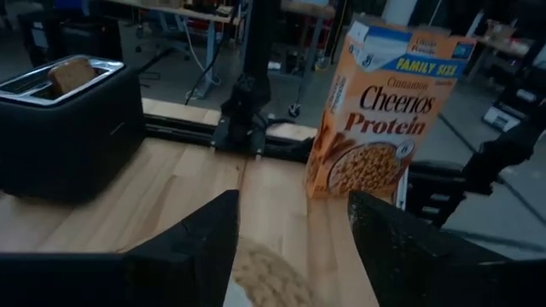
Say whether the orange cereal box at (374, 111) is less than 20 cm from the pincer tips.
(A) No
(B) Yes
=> (A) No
